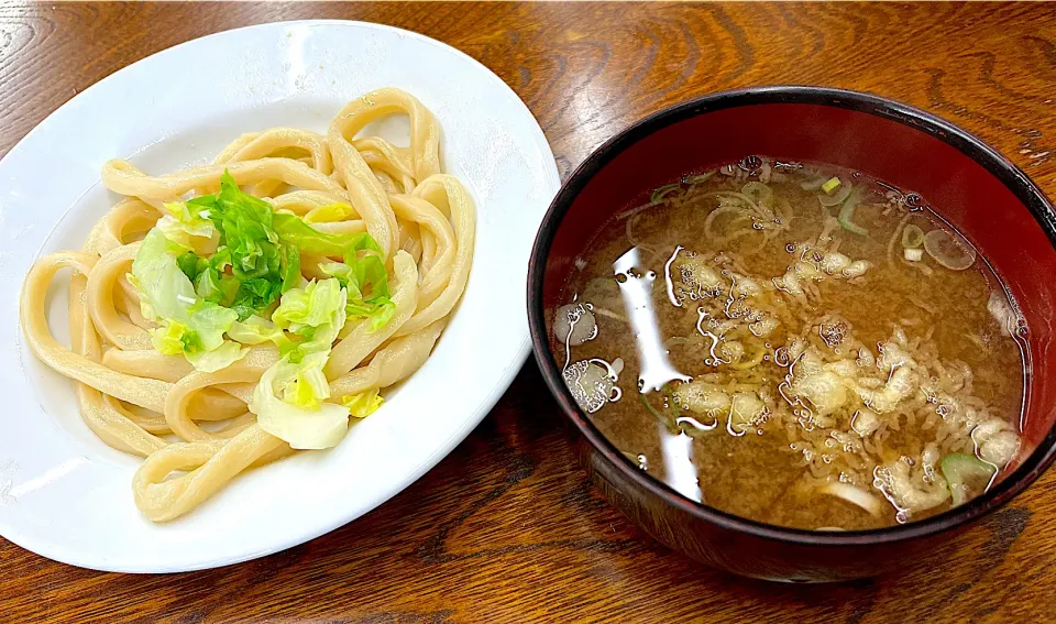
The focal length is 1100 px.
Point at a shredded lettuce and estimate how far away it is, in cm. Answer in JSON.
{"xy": [256, 286], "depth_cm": 35.7}
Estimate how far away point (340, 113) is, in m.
0.400
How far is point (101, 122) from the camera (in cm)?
40.7
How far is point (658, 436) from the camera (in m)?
0.295
